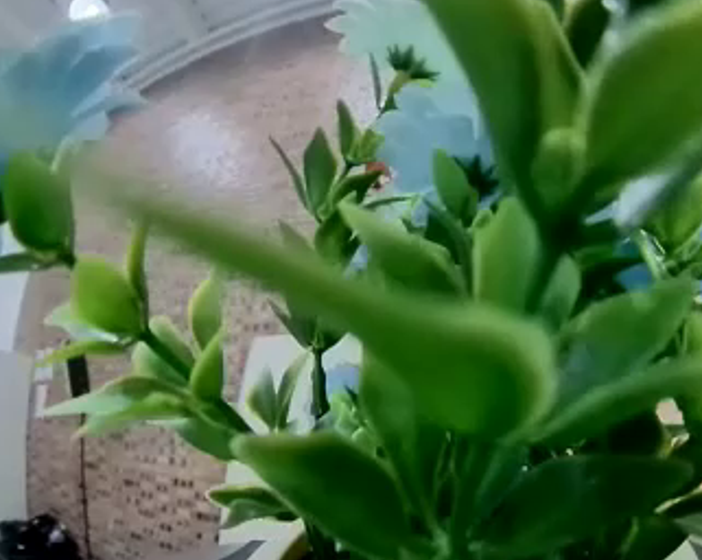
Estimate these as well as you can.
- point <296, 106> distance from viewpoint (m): 2.80
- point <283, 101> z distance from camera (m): 2.90
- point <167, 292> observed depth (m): 2.40
